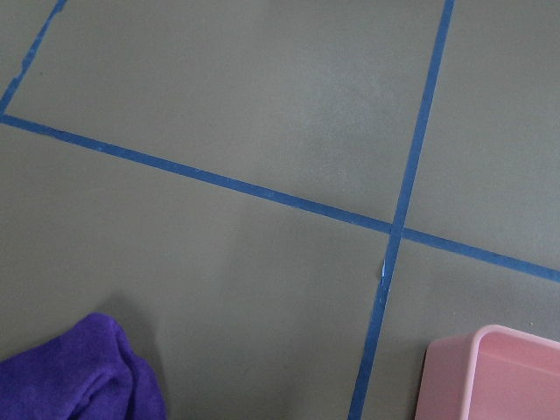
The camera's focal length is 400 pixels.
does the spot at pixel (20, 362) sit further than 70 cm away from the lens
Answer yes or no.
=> No.
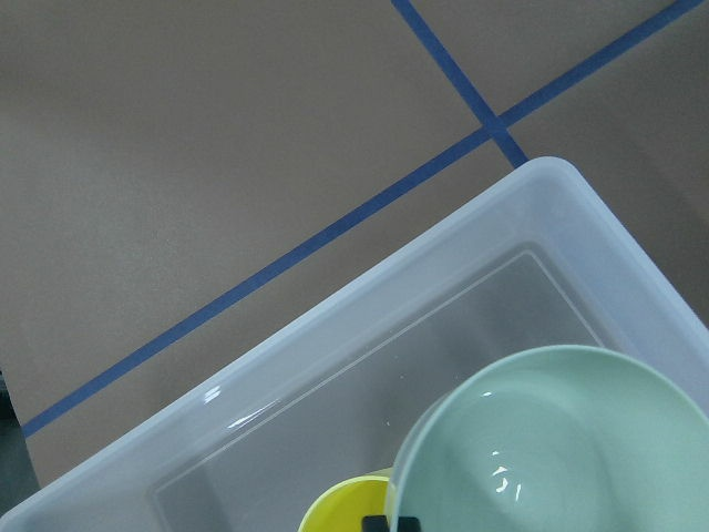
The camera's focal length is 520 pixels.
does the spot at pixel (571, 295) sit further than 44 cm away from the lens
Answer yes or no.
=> No.
